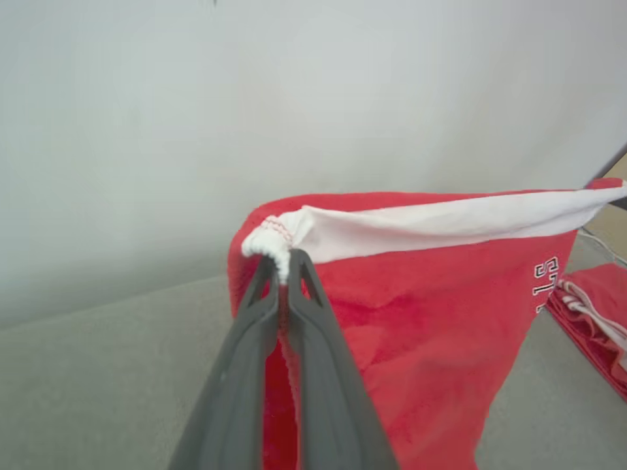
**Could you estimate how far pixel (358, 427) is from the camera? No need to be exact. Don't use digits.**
Five centimetres.

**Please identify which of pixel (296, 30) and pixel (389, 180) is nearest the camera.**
Pixel (296, 30).

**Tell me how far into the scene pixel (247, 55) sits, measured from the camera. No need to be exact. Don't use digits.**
Thirty centimetres.

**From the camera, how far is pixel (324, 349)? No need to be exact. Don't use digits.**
Seven centimetres.

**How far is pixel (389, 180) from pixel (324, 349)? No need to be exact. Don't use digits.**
Fifty-two centimetres.

